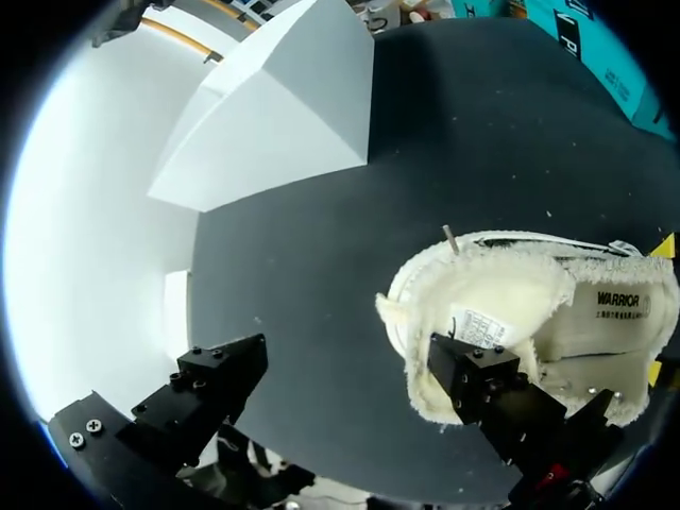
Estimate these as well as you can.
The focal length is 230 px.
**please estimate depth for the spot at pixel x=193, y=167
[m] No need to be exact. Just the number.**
0.21

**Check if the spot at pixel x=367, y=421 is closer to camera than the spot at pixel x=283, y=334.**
yes

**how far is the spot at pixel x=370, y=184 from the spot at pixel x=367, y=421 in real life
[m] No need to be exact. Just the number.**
0.23

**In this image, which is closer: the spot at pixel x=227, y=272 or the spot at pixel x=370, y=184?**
spot at pixel x=370, y=184

